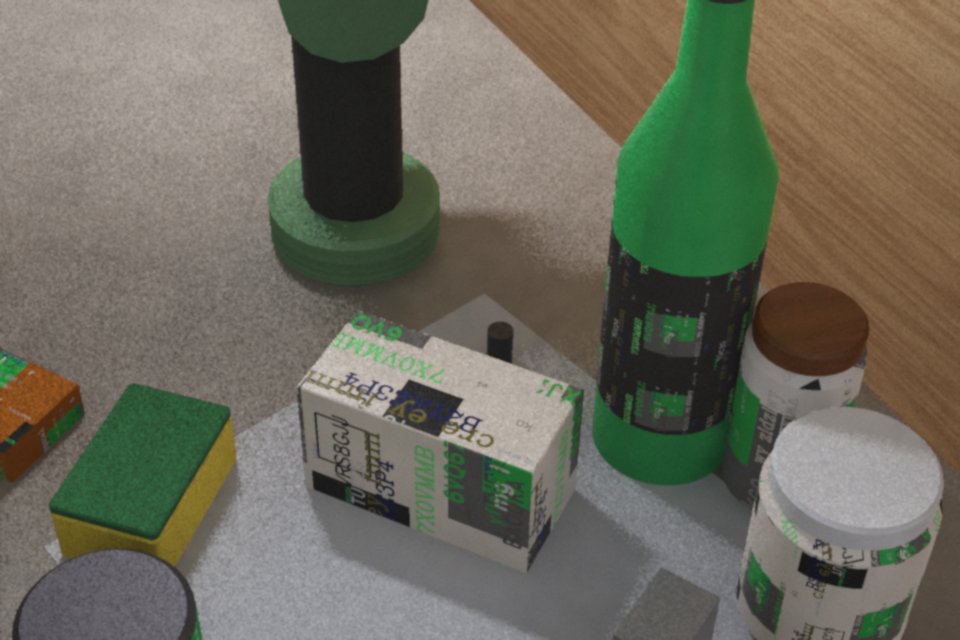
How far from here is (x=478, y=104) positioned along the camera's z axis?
1093 mm

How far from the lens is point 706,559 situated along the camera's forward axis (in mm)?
806

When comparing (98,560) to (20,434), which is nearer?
(98,560)

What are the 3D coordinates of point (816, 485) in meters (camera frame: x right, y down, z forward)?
(0.150, 0.074, 0.702)

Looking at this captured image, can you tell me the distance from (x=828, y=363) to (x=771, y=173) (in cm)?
9.5

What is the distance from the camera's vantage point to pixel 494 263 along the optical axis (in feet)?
3.19

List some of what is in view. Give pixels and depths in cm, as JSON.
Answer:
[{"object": "cap", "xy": [500, 341], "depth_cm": 88.7}, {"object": "jar", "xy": [840, 529], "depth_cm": 68.6}]

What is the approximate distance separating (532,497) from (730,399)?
12.8cm

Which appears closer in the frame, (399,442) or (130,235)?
(399,442)

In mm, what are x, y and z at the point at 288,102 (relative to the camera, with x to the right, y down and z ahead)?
(-133, -151, 1091)

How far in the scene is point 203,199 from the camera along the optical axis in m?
1.01

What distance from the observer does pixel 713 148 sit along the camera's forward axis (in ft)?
2.31

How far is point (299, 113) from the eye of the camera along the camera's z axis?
913mm

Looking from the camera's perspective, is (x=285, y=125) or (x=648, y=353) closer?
(x=648, y=353)

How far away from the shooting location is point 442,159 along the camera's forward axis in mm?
1047

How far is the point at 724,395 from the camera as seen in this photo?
0.81m

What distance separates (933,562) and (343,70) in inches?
16.13

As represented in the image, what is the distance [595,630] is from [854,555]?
143mm
